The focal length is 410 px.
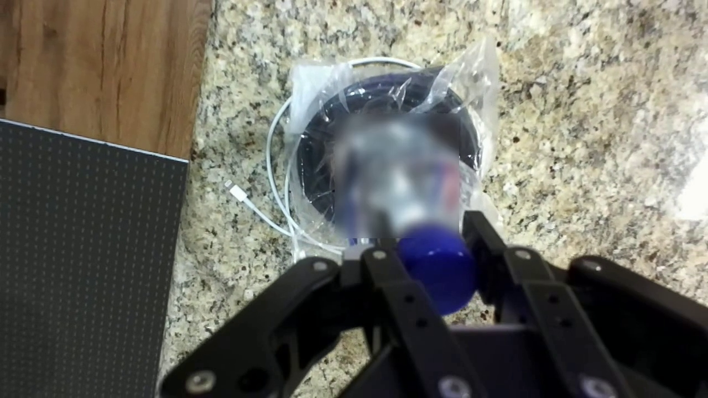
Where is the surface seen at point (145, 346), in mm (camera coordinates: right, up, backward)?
(-693, -480, -1329)

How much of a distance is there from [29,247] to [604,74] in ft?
4.890

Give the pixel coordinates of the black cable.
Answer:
(315, 165)

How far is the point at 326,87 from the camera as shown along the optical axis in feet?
0.938

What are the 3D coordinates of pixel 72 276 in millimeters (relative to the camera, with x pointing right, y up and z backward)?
(-869, -233, -1242)

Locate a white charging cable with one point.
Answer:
(269, 150)

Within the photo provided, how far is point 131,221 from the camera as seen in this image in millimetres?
1200

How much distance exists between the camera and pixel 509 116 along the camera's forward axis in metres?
0.316

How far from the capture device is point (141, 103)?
43.58 inches

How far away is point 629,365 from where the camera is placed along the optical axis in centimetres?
11.0

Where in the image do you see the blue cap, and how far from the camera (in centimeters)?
(440, 271), 14.5 centimeters

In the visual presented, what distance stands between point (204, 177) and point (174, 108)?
0.915m

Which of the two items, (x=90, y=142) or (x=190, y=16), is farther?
(x=90, y=142)

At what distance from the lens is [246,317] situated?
0.322ft

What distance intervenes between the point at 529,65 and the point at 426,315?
27.4cm

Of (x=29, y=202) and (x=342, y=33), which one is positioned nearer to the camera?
(x=342, y=33)

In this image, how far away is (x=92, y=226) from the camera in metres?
1.201

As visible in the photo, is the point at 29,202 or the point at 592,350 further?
the point at 29,202

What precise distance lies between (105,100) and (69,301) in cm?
64.7

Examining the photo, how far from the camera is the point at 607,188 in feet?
1.110
